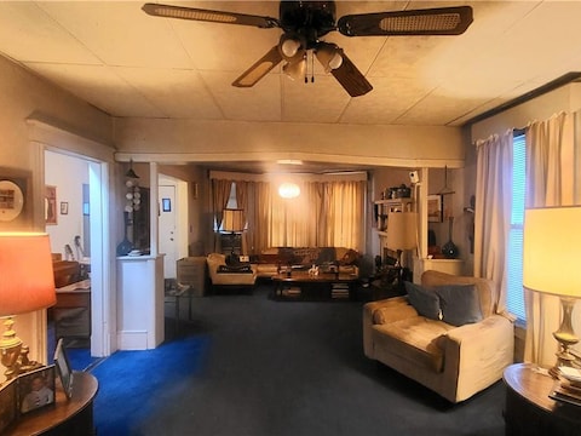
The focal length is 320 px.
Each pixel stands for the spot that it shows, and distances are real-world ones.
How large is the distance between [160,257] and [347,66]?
288cm

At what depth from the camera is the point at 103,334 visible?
3242 millimetres

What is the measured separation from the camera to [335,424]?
2.19m

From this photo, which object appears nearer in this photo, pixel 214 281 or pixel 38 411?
pixel 38 411

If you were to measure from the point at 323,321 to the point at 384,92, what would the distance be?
2990 mm

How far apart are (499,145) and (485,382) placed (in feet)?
6.75

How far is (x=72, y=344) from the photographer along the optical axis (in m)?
3.52

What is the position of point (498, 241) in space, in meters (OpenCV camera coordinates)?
(1.94, 0.22, 2.89)

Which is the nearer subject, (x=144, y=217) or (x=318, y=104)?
(x=318, y=104)

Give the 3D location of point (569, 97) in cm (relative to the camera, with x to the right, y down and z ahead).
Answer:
(205, -88, 226)

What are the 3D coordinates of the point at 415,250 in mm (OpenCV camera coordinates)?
(1540, 393, 3829)

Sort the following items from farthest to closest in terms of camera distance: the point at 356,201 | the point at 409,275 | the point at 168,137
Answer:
the point at 356,201, the point at 409,275, the point at 168,137

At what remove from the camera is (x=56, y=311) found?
11.4 feet

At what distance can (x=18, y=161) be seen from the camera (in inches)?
85.9

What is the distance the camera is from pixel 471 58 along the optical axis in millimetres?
2004

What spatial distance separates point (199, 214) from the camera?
21.8ft

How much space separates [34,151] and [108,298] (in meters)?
1.61

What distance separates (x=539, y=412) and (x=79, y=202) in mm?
6234

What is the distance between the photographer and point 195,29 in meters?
1.73

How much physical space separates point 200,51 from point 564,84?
2.63 metres

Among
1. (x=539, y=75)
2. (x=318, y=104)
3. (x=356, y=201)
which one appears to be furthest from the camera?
(x=356, y=201)

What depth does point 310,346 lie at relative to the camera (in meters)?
3.46

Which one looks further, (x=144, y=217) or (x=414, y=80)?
(x=144, y=217)
